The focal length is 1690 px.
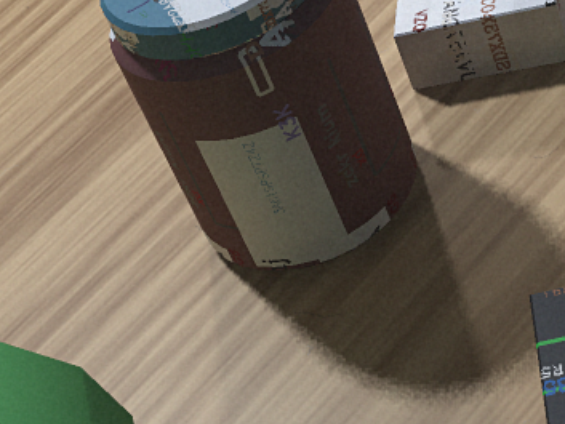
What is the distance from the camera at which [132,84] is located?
606 mm

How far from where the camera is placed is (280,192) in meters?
0.614

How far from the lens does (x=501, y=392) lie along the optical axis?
0.572 m

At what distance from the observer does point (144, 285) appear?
672mm

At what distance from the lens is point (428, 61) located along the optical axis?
2.269 ft

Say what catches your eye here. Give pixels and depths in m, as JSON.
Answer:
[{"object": "jar", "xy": [260, 79], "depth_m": 0.581}]
